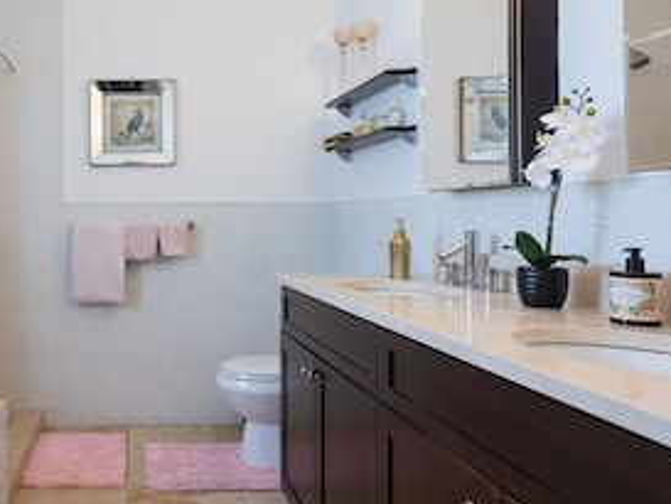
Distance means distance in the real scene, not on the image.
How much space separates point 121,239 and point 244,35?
1.19 metres

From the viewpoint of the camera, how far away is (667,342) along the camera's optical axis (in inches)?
50.7

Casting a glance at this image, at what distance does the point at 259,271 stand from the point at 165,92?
3.31 feet

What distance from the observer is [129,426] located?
10.00ft

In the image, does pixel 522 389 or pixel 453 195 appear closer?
pixel 522 389

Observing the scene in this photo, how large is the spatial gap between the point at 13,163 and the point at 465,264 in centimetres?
209

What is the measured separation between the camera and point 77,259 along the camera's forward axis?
9.39 feet

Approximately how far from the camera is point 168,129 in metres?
3.05

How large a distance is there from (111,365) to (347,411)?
1.74m

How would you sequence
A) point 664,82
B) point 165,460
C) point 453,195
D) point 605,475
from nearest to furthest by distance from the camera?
1. point 605,475
2. point 664,82
3. point 453,195
4. point 165,460

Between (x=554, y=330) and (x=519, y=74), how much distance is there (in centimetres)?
75

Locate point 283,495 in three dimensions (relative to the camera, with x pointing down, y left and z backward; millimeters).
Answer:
(885, 217, -2416)

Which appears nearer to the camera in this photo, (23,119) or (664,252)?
(664,252)

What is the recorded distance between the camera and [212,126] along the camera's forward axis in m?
3.14

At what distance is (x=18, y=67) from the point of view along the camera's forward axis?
9.21 ft

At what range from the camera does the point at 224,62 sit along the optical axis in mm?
3143

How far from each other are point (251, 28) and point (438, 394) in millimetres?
2433

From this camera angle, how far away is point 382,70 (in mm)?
2746

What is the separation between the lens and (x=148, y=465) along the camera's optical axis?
2.62 m

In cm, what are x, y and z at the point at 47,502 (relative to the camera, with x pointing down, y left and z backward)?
(93, 105, -220)

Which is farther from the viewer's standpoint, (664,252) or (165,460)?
(165,460)

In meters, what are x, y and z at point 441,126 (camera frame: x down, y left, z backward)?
(-0.41, -0.30, -2.24)

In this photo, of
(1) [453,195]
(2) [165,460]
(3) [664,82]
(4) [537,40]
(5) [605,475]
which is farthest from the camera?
(2) [165,460]
